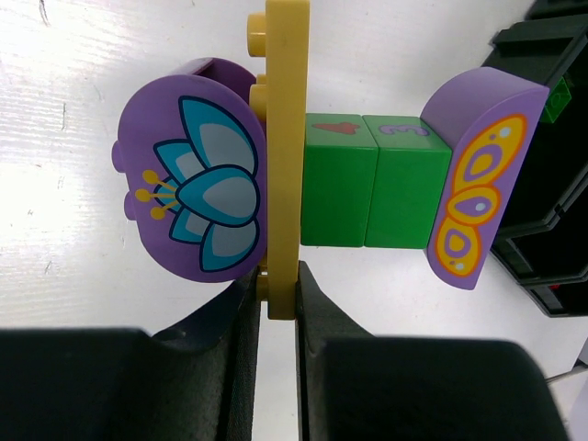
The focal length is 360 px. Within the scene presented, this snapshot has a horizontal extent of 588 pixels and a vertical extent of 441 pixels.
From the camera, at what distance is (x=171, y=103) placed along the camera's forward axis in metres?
0.091

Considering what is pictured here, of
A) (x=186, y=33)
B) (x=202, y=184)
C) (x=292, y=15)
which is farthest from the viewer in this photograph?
(x=186, y=33)

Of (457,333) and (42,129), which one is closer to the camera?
(42,129)

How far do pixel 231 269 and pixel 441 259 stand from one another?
0.069 meters

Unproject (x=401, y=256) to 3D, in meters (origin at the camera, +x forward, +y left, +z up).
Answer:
(0.375, -0.113, -0.035)

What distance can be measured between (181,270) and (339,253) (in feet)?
0.774

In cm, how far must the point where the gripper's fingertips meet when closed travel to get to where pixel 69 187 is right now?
16.5

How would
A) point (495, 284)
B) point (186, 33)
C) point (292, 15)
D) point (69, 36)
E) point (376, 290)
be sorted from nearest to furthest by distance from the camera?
point (292, 15) → point (69, 36) → point (186, 33) → point (376, 290) → point (495, 284)

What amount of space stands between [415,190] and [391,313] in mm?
324

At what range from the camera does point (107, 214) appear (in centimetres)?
24.5

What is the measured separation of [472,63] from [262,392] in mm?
375

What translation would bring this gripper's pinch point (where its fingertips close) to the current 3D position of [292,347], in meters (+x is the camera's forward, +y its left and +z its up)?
(0.210, -0.006, -0.107)

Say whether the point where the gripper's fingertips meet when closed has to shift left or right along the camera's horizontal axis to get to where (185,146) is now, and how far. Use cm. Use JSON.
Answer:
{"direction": "left", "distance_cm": 2.3}

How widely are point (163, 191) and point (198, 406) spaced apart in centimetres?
6.5

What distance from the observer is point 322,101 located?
0.279 m

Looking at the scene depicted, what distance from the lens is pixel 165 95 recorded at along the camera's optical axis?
9.0cm

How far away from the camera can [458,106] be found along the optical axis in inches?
4.09

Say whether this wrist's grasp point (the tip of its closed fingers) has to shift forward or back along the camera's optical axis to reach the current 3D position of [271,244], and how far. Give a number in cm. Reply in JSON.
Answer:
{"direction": "back", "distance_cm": 3.9}

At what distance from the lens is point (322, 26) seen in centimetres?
25.8

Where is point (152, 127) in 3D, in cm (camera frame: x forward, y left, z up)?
(9.4, 3.7, 2.5)

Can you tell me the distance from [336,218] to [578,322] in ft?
2.317

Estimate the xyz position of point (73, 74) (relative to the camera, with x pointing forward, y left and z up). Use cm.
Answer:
(21.0, 13.0, 8.7)

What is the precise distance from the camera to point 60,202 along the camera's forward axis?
9.09 inches

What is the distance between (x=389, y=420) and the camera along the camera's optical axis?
0.096 feet

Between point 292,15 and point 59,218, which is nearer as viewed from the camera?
point 292,15

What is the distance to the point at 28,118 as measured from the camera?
20.8 centimetres

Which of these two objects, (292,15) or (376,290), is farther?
(376,290)
